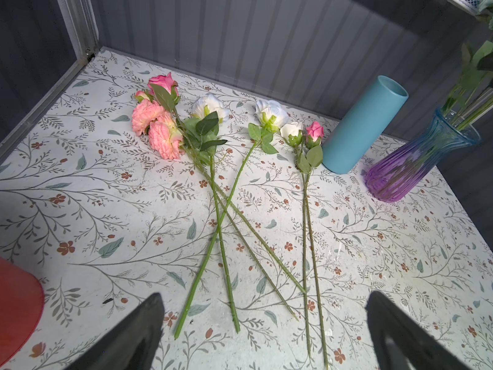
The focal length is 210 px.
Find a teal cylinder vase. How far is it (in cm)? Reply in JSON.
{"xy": [370, 114], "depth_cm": 43.3}
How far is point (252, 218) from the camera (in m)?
0.396
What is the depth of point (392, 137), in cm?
78.9
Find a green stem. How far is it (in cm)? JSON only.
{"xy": [212, 170], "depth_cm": 39.2}
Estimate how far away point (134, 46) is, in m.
0.555
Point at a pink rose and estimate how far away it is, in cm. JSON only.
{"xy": [146, 111], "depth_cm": 37.9}
